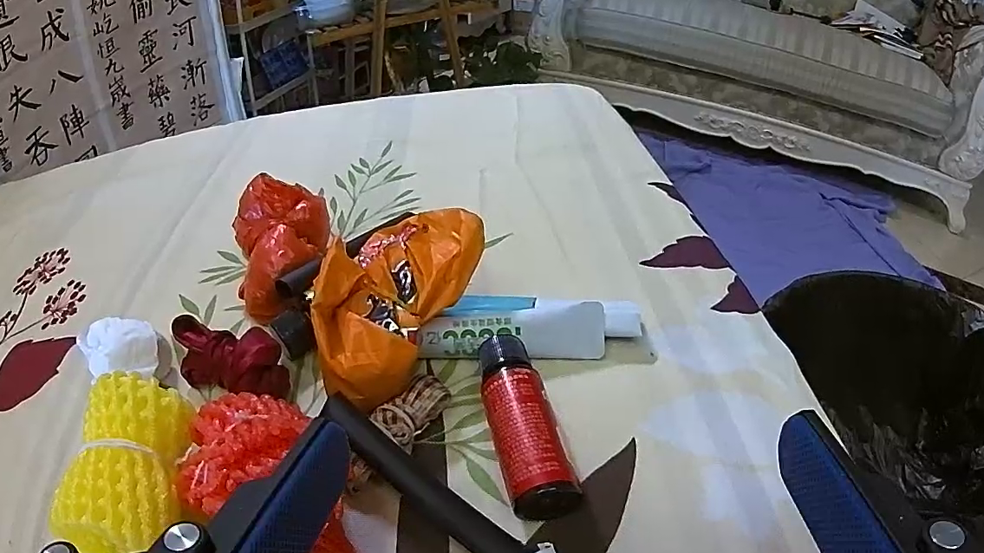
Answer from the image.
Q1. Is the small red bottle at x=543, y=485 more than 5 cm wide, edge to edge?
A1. no

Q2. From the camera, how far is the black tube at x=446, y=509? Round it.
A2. approx. 16 cm

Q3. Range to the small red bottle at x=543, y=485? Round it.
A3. approx. 16 cm

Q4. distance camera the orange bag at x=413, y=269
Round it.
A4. approx. 20 cm

